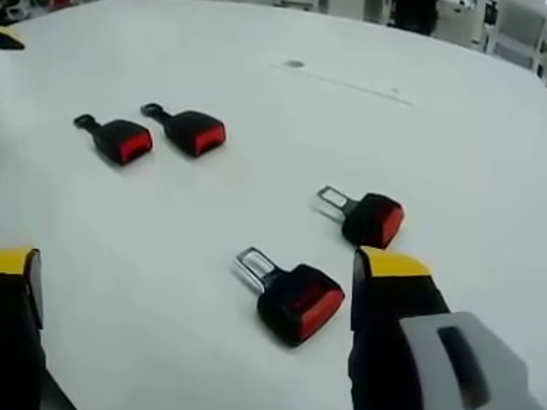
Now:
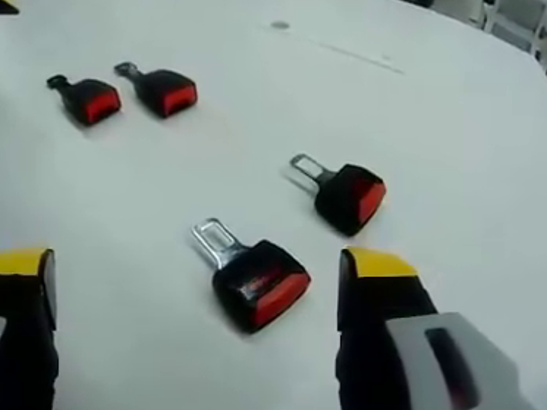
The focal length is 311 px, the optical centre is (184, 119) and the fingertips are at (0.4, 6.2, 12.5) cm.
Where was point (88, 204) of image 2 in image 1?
[131, 238]
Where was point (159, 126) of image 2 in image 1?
[190, 165]
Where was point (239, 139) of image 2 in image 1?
[267, 175]
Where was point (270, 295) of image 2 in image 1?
[310, 311]
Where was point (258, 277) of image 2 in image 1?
[298, 297]
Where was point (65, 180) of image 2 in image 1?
[104, 217]
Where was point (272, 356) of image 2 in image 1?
[314, 366]
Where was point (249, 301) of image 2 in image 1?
[291, 317]
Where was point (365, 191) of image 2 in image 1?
[386, 216]
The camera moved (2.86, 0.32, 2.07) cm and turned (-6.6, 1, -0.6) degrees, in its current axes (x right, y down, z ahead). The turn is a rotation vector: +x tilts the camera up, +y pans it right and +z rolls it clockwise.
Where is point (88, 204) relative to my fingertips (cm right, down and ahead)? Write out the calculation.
Same point in image 1: (131, 238)
Lens distortion: small
Corrected for the turn = (131, 238) rotated by (6.6, -1, 0.6) degrees = (126, 198)
Parallax in x = 126 - 88 = 38 px
Pixels from centre = 126 - 184 = -58 px
Depth = (focal length * move right - pixels from centre * move ahead) / parallax = (311 * 2.86 - (-58) * 2.07) / 38 = (889.46 - (-120.06)) / 38 = 1009.52 / 38 = 26.6 cm
Right of the camera ~ -8.7 cm
Down from the camera ~ 7.8 cm
From the fingertips = (right, down, depth) - fingertips = (-8.7, 7.8, 26.6) - (0.4, 6.2, 12.5) = (-9.1, 1.6, 14.1) cm
Is that point where the fingertips would close? no
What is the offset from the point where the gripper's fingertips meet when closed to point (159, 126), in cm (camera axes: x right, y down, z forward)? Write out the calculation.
Same point in image 1: (190, 165)
Lens distortion: small
Corrected for the turn = (190, 165) rotated by (6.6, -1, 0.6) degrees = (184, 129)
Parallax in x = 184 - 159 = 25 px
Pixels from centre = 184 - 184 = 0 px
Depth = (focal length * move right - pixels from centre * move ahead) / parallax = (311 * 2.86 - 0 * 2.07) / 25 = (889.46 - 0) / 25 = 889.46 / 25 = 35.6 cm
Right of the camera = (x - centre x) * depth / focal length = (159 - 184) * 35.6 / 311 = -2.9 cm
Down from the camera = (y - centre y) * depth / focal length = (126 - 119) * 35.6 / 311 = 0.8 cm
From the fingertips = (right, down, depth) - fingertips = (-2.9, 0.8, 35.6) - (0.4, 6.2, 12.5) = (-3.3, -5.4, 23.1) cm
Is that point where the fingertips would close? no
